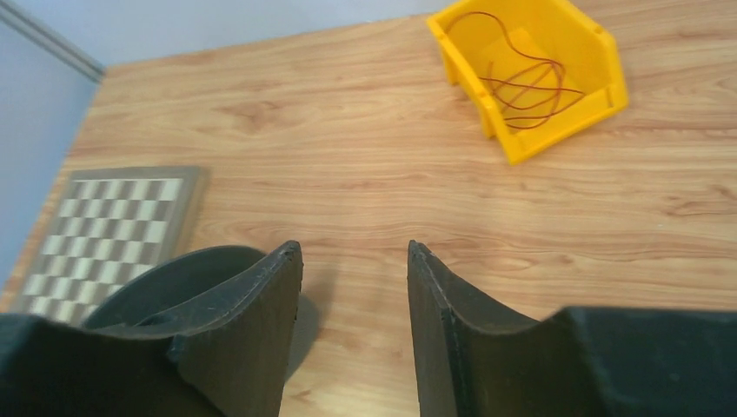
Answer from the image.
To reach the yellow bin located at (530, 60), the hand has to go right.
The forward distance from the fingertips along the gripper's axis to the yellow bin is 32.5 cm.
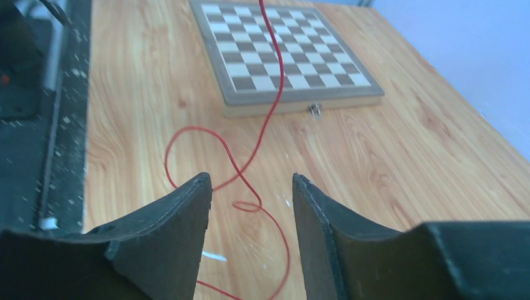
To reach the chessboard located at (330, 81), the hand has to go right.
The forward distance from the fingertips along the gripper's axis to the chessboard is 29.2 cm.
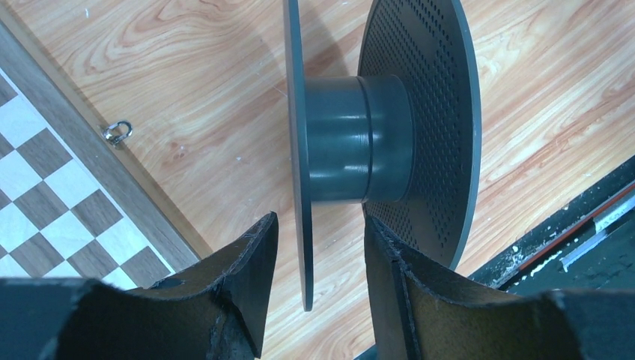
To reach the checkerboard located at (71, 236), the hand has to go left.
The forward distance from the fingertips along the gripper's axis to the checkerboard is 5.2 cm.
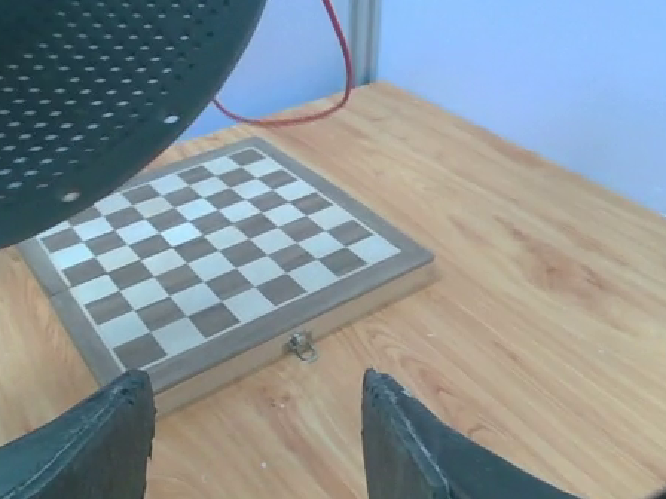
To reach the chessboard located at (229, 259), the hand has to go left.
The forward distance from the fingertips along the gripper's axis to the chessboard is 30.0 cm.
